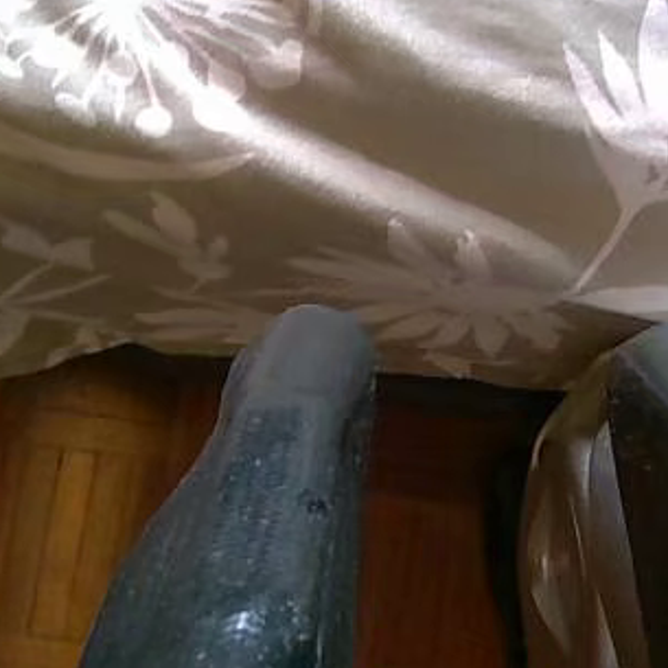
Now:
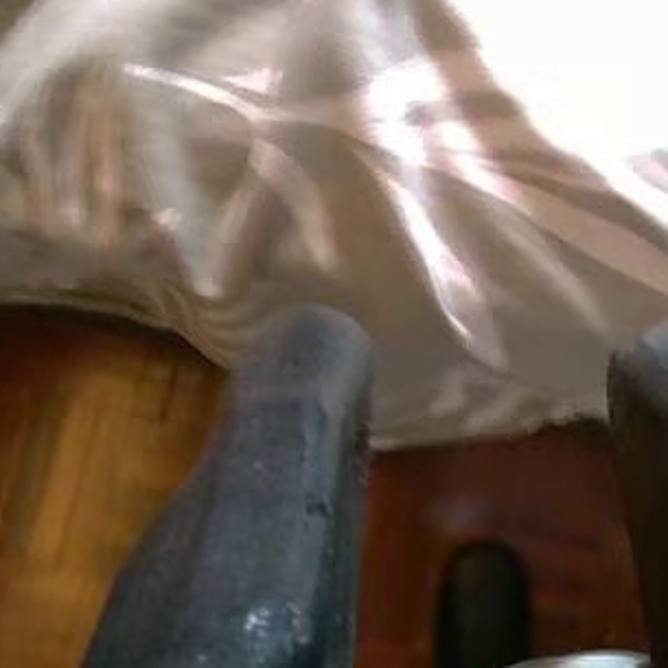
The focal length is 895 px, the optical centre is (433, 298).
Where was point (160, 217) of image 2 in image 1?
out of view
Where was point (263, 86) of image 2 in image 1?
out of view
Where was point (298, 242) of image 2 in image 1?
out of view
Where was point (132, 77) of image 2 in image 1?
out of view
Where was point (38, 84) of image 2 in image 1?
out of view
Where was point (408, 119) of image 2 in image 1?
out of view
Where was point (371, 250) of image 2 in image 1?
out of view
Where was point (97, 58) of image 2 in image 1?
out of view
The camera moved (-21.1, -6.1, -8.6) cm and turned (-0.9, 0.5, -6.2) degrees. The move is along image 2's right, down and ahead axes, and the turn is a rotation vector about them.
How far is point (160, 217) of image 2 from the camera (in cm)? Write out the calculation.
Match in image 1: out of view, so can't triangulate
Depth by eye ~ 29.9 cm
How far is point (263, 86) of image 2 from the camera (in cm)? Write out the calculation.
Match in image 1: out of view, so can't triangulate
Depth by eye ~ 28.5 cm
